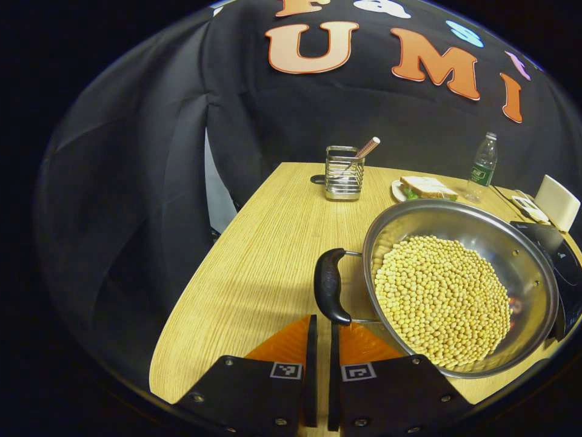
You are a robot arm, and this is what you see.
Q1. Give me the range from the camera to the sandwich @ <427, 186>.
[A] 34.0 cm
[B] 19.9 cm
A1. [A]

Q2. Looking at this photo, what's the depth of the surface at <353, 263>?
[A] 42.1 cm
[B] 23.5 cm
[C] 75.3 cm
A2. [B]

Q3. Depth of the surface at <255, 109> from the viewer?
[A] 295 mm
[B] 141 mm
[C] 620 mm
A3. [C]

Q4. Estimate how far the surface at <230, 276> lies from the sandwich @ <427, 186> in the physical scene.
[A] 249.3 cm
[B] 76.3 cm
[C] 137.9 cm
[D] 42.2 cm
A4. [D]

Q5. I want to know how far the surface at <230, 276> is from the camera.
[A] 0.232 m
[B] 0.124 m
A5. [A]

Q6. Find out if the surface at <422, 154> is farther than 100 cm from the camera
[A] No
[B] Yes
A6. [A]

